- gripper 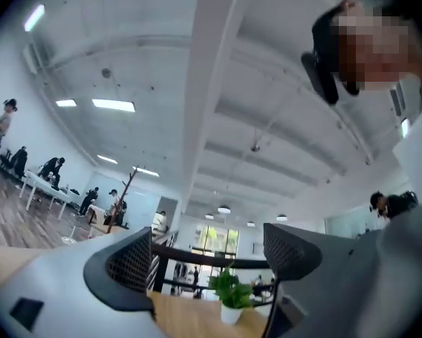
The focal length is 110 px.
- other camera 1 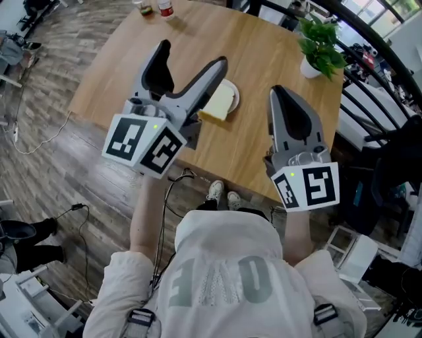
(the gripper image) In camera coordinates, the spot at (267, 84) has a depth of 1.80 metres.
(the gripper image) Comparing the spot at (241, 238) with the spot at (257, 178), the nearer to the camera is the spot at (257, 178).
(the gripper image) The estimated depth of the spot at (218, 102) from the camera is 2.40 metres.
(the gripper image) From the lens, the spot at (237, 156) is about 3.77 metres away.
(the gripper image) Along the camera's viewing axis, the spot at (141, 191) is 4.98 metres out.
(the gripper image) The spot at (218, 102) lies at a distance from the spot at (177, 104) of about 1.03 metres.
